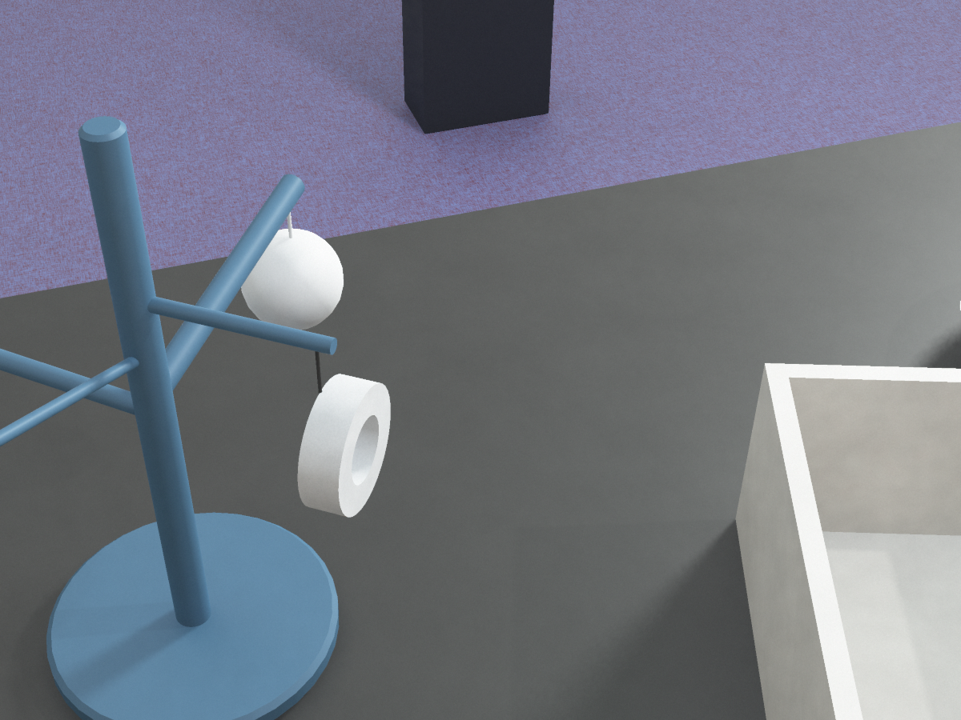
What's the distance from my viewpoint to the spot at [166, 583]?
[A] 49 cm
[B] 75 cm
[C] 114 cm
B
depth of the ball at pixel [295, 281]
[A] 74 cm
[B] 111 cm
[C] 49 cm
A
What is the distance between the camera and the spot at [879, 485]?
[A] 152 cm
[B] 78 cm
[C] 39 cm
B
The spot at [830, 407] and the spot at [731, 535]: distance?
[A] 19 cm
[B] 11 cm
B
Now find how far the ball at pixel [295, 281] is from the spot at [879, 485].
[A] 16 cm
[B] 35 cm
B
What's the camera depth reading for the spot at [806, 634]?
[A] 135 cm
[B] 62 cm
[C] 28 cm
B
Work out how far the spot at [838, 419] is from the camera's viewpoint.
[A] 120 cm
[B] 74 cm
B
